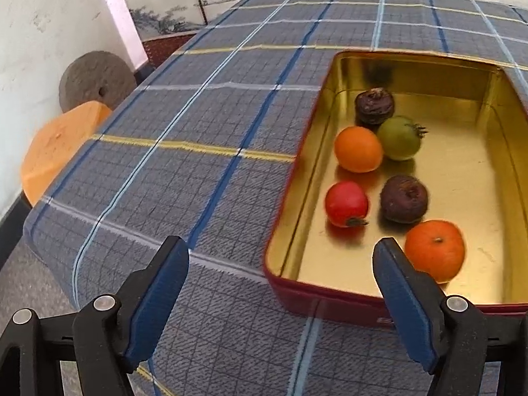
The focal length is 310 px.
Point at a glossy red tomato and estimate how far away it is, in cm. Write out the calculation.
Pixel: (346, 204)
Edge pixels: (324, 203), (369, 203)
Span in pixels = 369 - 324 = 45 px
Actual span ≈ 2.9 cm
Distance from the camera = focal length · actual span / span in pixels = 310 · 2.9 / 45 = 20.0 cm
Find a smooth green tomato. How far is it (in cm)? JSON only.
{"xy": [399, 138], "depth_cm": 21.8}
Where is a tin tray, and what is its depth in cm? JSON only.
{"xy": [524, 140], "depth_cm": 19.0}
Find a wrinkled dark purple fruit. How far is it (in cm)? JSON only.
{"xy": [374, 106], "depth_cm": 26.4}
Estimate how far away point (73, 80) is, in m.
1.24
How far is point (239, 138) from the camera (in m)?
0.30
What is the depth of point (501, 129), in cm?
23.8
